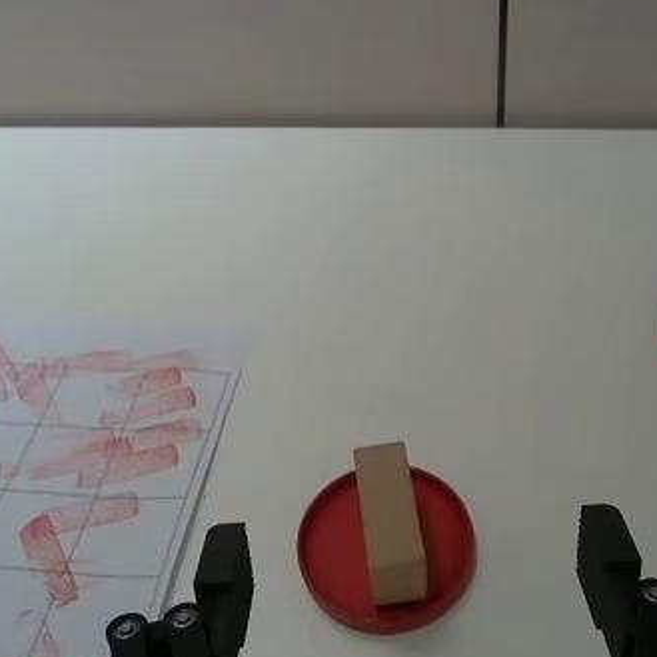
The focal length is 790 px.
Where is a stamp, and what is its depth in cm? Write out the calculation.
Position in the image: (390, 522)
Edges: (379, 444), (403, 604)
Size in pixels = √((403 − 379)² + (604 − 444)²) = 162 px
Physical size ≈ 5.4 cm
Distance from the camera = focal length × physical size / size in pixels = 790 × 5.4 / 162 = 26.3 cm
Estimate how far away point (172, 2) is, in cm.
41.4
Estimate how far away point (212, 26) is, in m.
0.421
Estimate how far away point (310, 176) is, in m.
0.420
